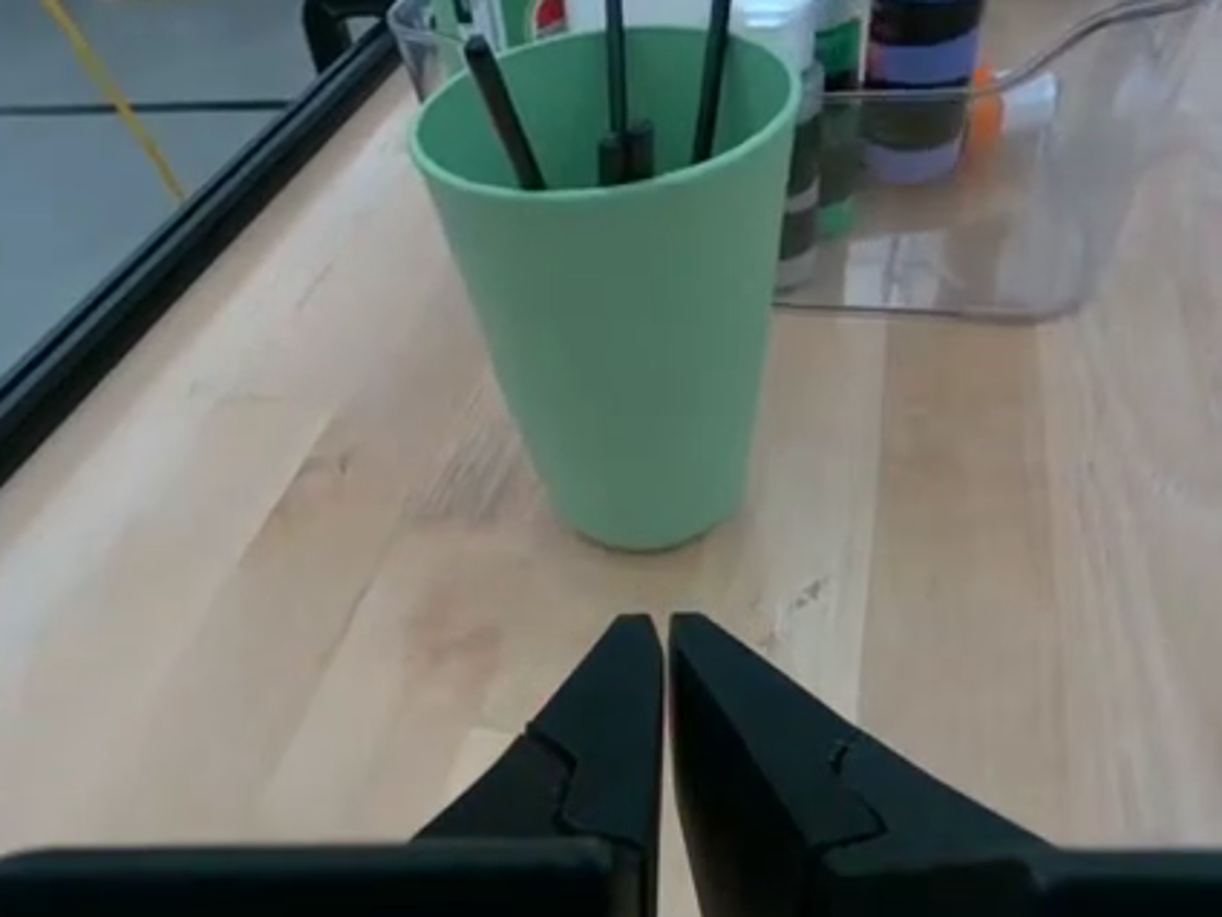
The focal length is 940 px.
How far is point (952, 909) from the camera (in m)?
0.042
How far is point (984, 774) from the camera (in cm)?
21.7
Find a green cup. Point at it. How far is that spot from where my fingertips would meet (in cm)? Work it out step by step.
Where the fingertips would meet: at (652, 648), depth ≈ 11.0 cm
Green cup: at (618, 272), depth ≈ 19.6 cm
Forward = object depth − fingertip depth = 19.6 − 11.0 = 8.6 cm
Right of the fingertips ≈ 0.1 cm
Down from the fingertips ≈ -6.3 cm
Distance = √(forward² + right² + down²) = √(8.6² + 0.1² + (-6.3)²) = 10.7 cm
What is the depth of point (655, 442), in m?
0.241
